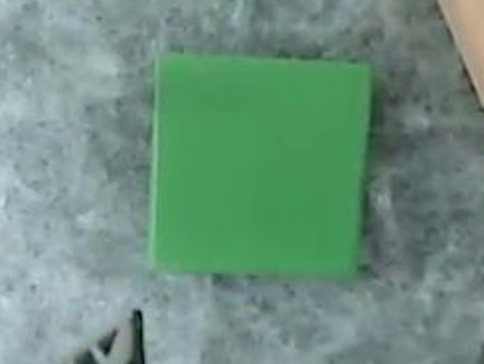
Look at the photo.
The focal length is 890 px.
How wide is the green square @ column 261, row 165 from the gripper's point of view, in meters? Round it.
0.03 meters

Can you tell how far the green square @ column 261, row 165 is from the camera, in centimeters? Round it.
13 centimeters

